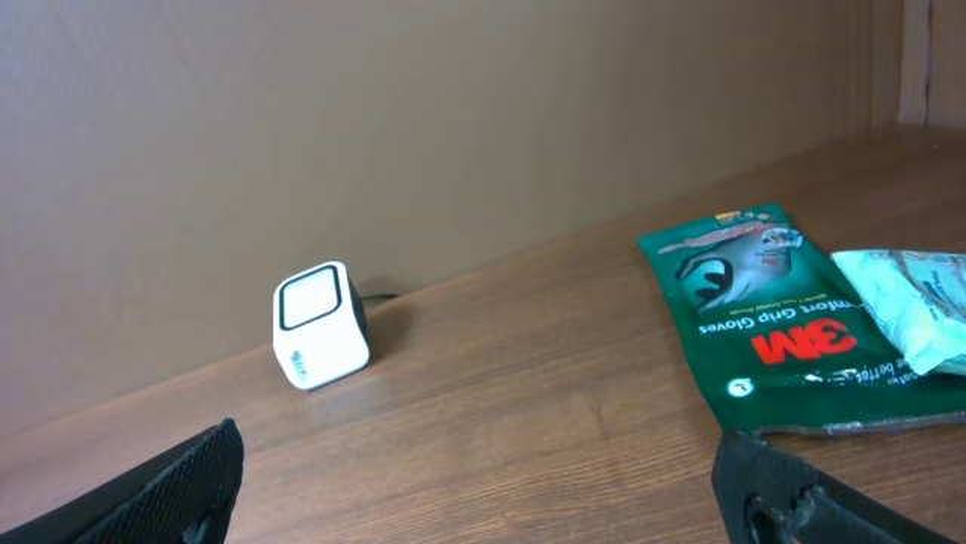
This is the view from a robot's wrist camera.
Prompt: left/right distance from the fingertips to the packet located at x=800, y=369
Response: right: 20.3 centimeters

Prompt: Where along the depth axis is the packet located at x=800, y=369, counting from the camera?
Response: about 30.7 centimeters

